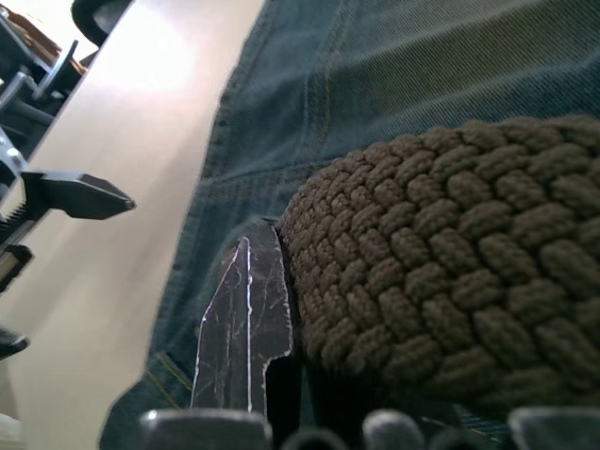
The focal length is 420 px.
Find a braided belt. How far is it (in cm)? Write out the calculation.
Position in the image: (451, 260)
Endpoints: (439, 128), (439, 398)
Size in the image = 398 - 128 = 270 px
Actual size ≈ 4.0 cm
Distance = focal length × actual size / size in the image = 420 × 4.0 / 270 = 6.2 cm
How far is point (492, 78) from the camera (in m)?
0.147
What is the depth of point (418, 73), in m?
0.173
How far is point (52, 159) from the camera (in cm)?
47.9
